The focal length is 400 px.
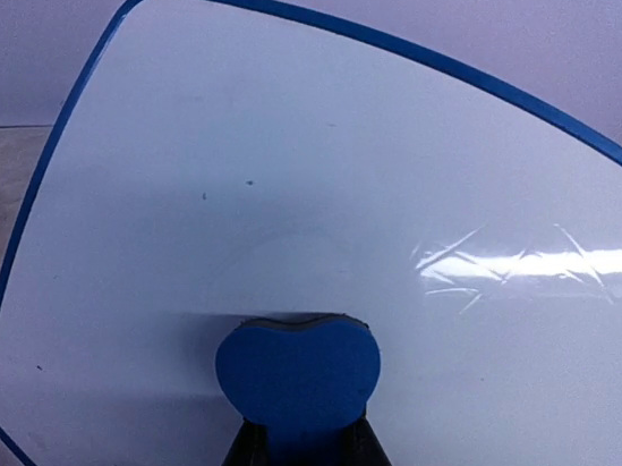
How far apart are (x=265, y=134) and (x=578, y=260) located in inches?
3.74

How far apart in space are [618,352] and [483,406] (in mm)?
46

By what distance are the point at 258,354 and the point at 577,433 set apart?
10.1 centimetres

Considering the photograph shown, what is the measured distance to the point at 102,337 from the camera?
113 mm

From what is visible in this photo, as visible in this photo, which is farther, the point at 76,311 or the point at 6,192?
the point at 6,192

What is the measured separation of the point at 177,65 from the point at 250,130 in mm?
35

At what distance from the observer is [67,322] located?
0.374 feet

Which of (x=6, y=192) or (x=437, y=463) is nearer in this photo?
(x=437, y=463)

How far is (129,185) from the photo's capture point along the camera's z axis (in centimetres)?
11.1

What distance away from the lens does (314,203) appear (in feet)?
0.348

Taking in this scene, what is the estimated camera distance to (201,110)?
0.357 feet

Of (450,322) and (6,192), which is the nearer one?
(450,322)

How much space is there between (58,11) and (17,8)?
4.9cm

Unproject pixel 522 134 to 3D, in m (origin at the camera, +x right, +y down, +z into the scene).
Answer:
(0.059, -0.028, 0.099)

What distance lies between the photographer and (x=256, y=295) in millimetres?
109

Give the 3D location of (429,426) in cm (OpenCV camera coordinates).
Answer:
(3.5, 5.6, 10.4)

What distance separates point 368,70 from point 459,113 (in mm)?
28

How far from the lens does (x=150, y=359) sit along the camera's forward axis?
0.370ft

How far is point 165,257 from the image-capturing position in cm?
11.0

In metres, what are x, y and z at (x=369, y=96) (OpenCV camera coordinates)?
(0.016, -0.037, 0.104)

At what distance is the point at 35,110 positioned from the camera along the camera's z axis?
366 millimetres
